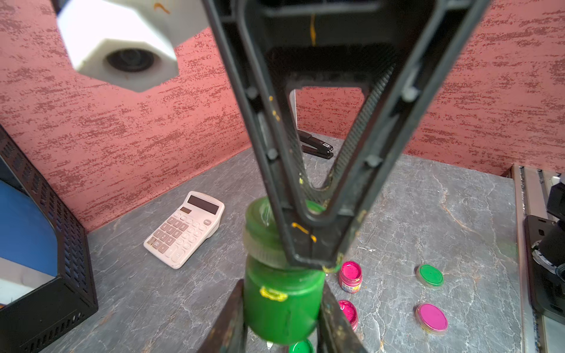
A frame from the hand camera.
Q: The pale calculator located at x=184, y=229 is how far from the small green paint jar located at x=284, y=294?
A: 41.1 cm
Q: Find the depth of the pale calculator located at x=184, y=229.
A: 41.6 cm
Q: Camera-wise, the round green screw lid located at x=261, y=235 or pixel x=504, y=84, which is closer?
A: The round green screw lid located at x=261, y=235
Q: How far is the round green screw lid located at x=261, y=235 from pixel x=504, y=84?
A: 70.7 cm
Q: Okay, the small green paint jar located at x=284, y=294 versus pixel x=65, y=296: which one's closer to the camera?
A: The small green paint jar located at x=284, y=294
